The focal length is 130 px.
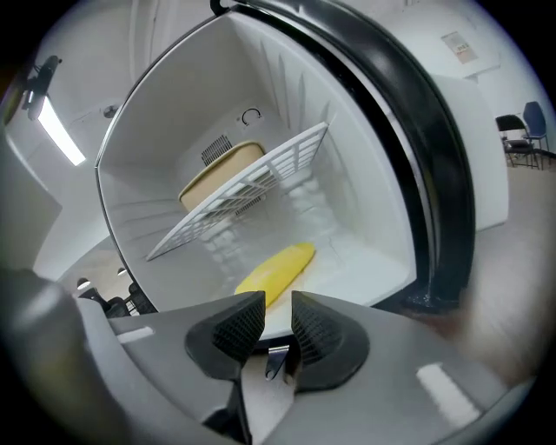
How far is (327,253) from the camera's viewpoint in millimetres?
226

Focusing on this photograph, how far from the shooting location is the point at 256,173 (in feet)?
0.553

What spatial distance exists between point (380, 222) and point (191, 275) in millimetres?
385

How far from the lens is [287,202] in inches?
12.38

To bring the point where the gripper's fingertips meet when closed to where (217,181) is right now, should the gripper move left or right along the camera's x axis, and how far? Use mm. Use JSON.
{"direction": "left", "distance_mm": 87}

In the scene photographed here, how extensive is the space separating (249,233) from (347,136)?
30.0 cm

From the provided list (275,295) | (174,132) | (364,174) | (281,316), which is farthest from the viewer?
(174,132)

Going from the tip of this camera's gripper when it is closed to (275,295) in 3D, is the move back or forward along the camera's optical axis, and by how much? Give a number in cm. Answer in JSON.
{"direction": "forward", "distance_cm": 8.4}

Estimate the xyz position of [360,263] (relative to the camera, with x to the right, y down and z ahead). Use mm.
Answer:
(107, 53, 151)

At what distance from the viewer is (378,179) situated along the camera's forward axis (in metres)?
0.096

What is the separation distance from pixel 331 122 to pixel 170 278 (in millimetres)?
387

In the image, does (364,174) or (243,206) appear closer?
(364,174)

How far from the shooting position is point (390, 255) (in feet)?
0.390

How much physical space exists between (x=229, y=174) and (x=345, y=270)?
0.706 feet

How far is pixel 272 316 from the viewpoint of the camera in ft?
0.527

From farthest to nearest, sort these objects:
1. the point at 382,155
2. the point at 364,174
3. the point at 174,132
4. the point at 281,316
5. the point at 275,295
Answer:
the point at 174,132 → the point at 275,295 → the point at 281,316 → the point at 364,174 → the point at 382,155

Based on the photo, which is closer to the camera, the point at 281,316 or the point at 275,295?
the point at 281,316

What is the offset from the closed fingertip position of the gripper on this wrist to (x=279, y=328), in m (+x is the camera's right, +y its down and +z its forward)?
(0.009, 0.078, 0.031)

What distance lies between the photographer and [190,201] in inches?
7.91

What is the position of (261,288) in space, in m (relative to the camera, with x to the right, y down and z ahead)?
(-0.024, 0.098, 0.183)

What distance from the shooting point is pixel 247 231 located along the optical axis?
34.4 centimetres

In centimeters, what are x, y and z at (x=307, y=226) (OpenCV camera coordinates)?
(7.4, 0.7, 31.5)

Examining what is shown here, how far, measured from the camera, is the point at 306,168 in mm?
290

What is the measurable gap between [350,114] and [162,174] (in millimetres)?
478

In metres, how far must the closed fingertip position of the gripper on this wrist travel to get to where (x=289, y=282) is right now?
0.111

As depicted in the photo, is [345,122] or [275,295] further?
[275,295]

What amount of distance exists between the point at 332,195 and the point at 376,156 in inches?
6.66
